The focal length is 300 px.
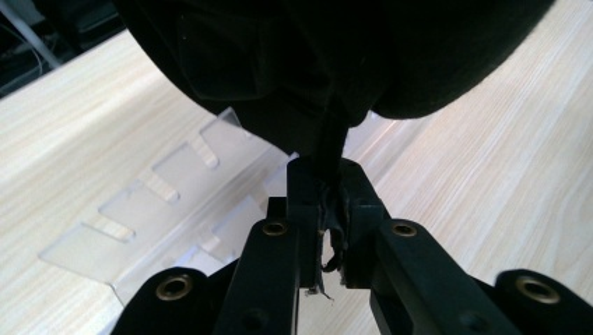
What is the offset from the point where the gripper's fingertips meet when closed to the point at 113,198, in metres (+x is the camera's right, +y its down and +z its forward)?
(-0.120, 0.011, 0.069)

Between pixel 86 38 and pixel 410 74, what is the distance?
1.158 metres

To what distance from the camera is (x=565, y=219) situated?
0.217 metres

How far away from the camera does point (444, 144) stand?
26.5cm

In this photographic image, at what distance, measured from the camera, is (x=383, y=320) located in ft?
0.232

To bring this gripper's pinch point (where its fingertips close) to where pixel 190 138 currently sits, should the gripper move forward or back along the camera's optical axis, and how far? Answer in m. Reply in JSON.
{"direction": "forward", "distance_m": 0.091}

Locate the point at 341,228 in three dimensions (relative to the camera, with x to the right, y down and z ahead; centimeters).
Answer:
(1.3, 1.7, 8.7)

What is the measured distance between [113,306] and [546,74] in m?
0.433

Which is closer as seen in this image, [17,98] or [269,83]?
[269,83]

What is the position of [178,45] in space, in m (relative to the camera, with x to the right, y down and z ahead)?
(-0.034, -0.036, 0.088)

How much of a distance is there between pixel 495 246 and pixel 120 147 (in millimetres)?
338

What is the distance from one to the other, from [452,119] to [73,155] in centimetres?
37.1

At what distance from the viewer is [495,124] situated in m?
0.270

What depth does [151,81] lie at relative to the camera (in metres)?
0.357

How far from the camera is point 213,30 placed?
8.2 centimetres

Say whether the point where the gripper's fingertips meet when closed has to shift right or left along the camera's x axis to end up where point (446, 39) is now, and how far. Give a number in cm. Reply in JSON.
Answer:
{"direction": "right", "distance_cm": 1.7}

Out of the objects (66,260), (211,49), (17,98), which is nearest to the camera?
(211,49)

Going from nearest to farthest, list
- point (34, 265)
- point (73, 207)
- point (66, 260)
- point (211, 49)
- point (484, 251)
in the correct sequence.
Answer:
point (211, 49), point (66, 260), point (484, 251), point (34, 265), point (73, 207)

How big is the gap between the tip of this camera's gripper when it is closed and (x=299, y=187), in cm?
2.6

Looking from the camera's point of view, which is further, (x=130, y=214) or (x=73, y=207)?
(x=73, y=207)

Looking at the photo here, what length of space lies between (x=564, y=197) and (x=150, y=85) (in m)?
0.411

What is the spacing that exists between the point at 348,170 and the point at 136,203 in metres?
0.155

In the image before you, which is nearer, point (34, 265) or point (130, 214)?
point (130, 214)

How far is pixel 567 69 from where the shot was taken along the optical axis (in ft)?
0.982

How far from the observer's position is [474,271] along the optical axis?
20.4cm

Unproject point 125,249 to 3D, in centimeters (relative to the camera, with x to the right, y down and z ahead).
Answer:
(-12.0, 5.7, 21.1)

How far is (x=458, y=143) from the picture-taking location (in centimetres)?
26.4
